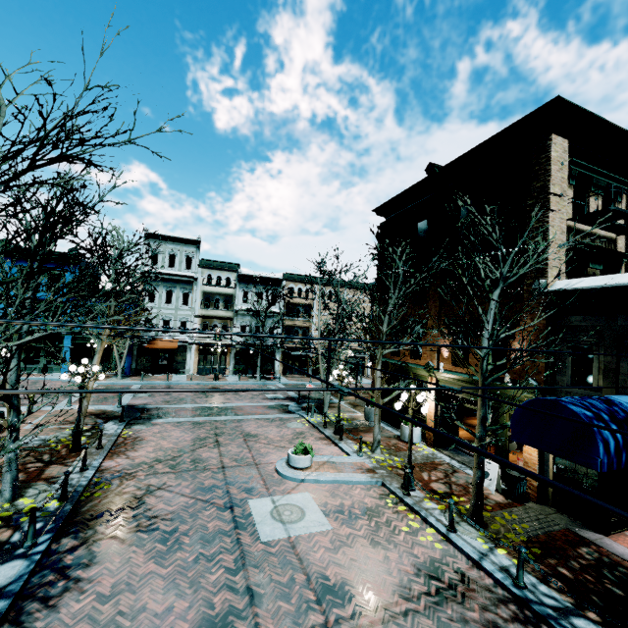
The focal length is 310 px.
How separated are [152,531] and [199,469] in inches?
145

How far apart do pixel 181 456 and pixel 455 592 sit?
34.8ft

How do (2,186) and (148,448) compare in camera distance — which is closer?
(2,186)

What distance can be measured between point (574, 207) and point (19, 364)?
19.3m

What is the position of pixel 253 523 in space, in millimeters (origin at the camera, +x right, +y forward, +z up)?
(-1722, 8961, -5979)

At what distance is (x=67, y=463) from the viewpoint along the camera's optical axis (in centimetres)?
1156

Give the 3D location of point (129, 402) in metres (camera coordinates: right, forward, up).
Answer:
(-12.24, 20.78, -5.88)

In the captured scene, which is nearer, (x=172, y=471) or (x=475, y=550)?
(x=475, y=550)

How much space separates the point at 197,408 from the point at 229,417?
2.85m

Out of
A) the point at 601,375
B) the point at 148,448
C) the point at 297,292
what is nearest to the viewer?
the point at 601,375

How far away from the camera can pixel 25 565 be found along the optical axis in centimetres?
675

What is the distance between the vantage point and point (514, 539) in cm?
878

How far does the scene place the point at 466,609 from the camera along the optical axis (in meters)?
6.57

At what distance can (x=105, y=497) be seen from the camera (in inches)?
383

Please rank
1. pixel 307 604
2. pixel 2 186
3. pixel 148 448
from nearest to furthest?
1. pixel 2 186
2. pixel 307 604
3. pixel 148 448

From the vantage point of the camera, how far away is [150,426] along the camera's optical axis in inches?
648

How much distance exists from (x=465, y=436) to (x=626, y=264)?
36.3 feet

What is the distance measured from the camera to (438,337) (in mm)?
15656

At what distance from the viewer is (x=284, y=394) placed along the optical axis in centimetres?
2639

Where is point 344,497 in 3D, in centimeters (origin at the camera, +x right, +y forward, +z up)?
(106, 1073, -625)

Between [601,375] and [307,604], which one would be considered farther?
[601,375]

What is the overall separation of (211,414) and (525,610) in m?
16.6

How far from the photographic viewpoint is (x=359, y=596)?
6.73 meters
